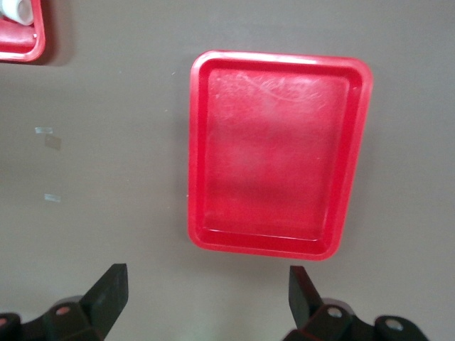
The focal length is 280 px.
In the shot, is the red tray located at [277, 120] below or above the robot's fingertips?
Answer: Above.
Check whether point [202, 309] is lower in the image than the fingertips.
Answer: Yes.
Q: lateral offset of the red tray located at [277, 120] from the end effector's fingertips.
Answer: 9.1 centimeters to the right.
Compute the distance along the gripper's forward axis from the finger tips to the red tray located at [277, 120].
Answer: Around 29.4 centimeters.
